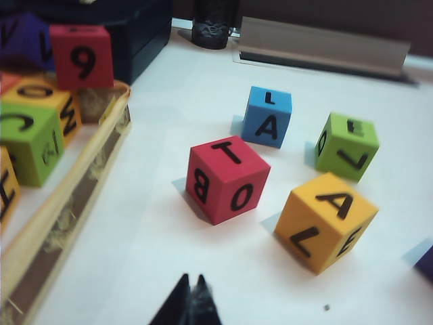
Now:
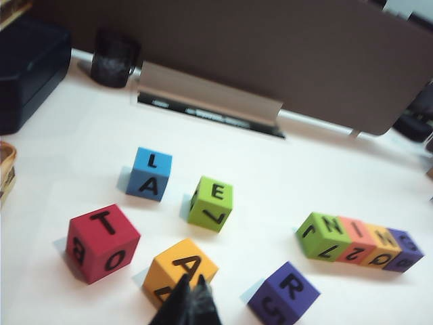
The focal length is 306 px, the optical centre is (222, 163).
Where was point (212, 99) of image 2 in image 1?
[322, 51]
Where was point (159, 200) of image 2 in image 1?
[278, 147]
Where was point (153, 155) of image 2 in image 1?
[269, 93]
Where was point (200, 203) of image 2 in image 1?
[334, 142]
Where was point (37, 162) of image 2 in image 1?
[150, 111]
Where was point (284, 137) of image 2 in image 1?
[416, 85]
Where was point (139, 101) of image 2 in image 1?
[241, 58]
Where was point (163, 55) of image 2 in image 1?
[264, 8]
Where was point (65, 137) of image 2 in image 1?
[174, 90]
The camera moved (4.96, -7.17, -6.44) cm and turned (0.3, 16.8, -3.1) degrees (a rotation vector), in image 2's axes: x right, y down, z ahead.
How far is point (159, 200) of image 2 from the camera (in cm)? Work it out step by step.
Same point in image 1: (278, 147)
Lens distortion: small
With the camera's turn undone = (278, 147) rotated by (-0.3, -16.8, 3.1) degrees = (188, 149)
Shift in y = 149 - 200 = -51 px
Pixels from centre = 149 - 163 = -14 px
Depth = (focal length * move down - pixels from centre * move ahead) / shift = (306 * (-7.17) - (-14) * (-6.44)) / (-51) = (-2194.02 - 90.16) / (-51) = -2284.18 / (-51) = 44.8 cm
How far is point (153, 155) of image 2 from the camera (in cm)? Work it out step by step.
Same point in image 1: (269, 93)
Lens distortion: small
With the camera's turn undone = (269, 93) rotated by (-0.3, -16.8, 3.1) degrees = (182, 95)
Shift in y = 95 - 155 = -60 px
Pixels from centre = 95 - 163 = -68 px
Depth = (focal length * move down - pixels from centre * move ahead) / shift = (306 * (-7.17) - (-68) * (-6.44)) / (-60) = (-2194.02 - 437.92) / (-60) = -2631.94 / (-60) = 43.9 cm
